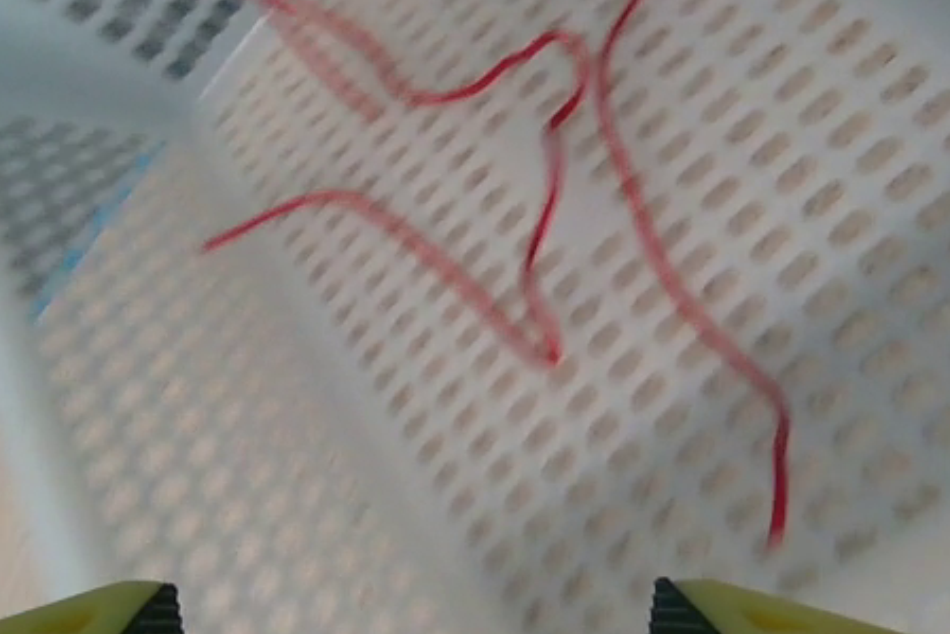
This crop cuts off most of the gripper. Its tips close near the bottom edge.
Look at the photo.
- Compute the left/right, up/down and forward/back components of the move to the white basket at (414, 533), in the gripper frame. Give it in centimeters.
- right by 0.2cm, down by 10.4cm, forward by 13.5cm
